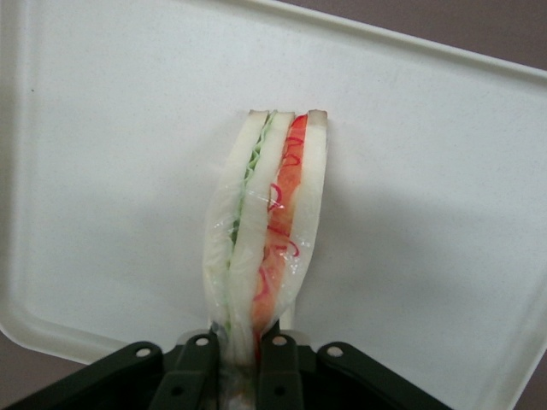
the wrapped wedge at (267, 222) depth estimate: 13.6 cm
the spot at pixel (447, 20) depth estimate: 18.1 cm
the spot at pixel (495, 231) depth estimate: 20.7 cm
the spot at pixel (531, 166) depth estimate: 19.6 cm
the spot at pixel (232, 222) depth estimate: 13.5 cm
